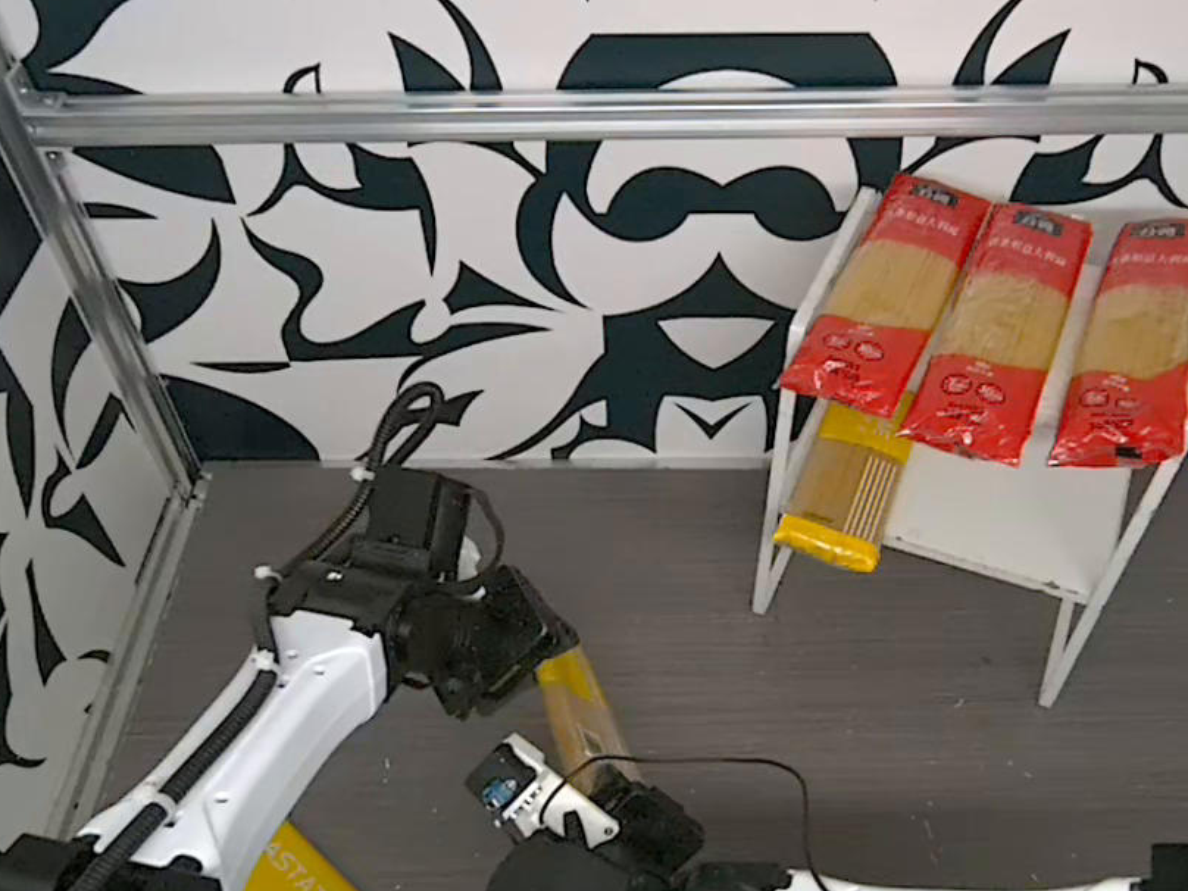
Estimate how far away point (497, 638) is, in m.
0.77
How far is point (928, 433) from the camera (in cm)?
78.2
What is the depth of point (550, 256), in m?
1.09
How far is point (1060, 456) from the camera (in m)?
0.78
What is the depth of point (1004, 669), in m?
1.08
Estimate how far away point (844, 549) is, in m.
0.93
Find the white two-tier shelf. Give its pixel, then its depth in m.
(850, 487), 0.971 m
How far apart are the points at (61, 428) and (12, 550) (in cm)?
15.4
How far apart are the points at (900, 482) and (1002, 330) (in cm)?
19.9
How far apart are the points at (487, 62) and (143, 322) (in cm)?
46.5
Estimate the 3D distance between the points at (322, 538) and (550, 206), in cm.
49.8
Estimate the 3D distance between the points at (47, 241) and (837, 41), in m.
0.73
